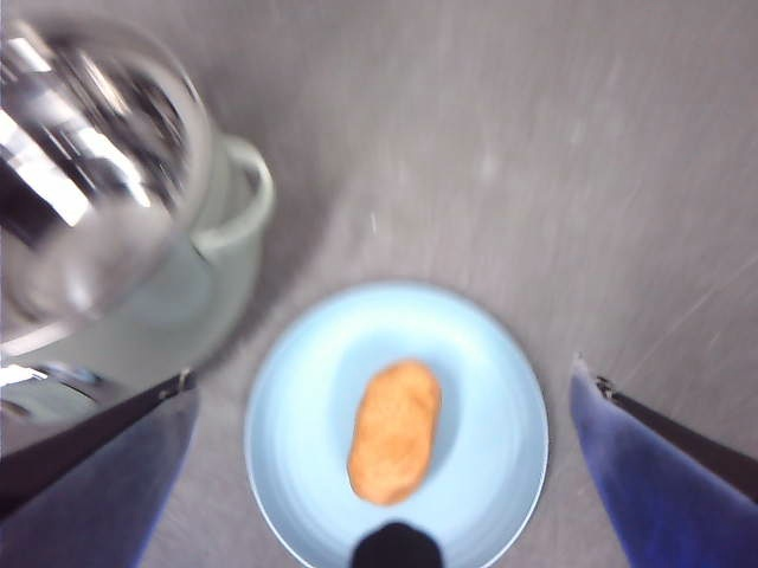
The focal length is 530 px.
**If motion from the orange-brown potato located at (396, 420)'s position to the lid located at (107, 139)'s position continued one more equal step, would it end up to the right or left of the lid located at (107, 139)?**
Left.

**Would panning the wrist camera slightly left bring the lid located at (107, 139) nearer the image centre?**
Yes.

